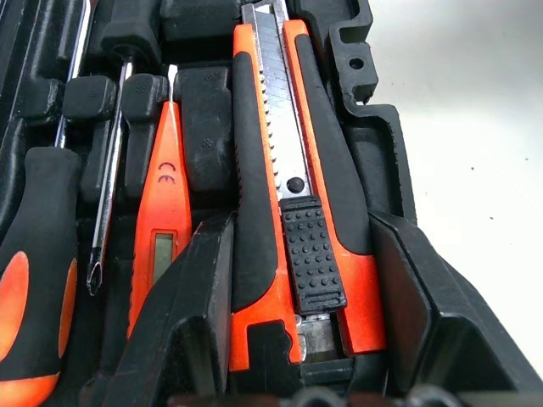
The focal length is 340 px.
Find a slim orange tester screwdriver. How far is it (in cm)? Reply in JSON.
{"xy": [162, 203], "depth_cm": 10.5}
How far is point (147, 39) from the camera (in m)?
0.130
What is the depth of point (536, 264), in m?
0.116
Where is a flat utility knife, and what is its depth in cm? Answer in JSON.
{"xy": [297, 194], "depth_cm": 10.4}
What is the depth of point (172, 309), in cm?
6.3
